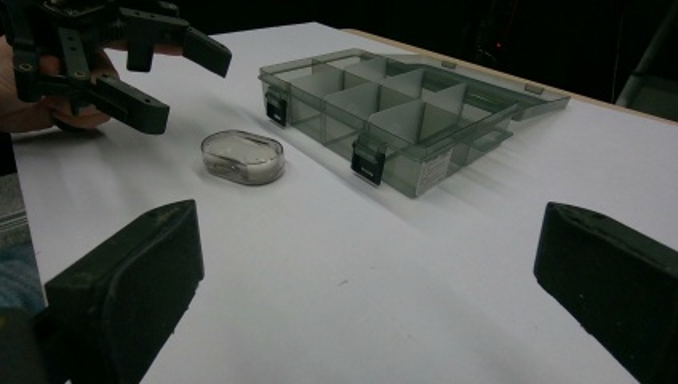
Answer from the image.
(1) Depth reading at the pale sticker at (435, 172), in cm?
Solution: Somewhere near 23.7 cm.
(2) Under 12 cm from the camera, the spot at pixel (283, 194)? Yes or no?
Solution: no
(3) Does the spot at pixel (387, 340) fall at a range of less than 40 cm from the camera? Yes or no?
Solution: yes
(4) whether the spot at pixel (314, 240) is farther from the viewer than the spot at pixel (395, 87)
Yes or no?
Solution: no
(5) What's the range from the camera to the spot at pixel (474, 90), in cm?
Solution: Roughly 31.3 cm from the viewpoint.
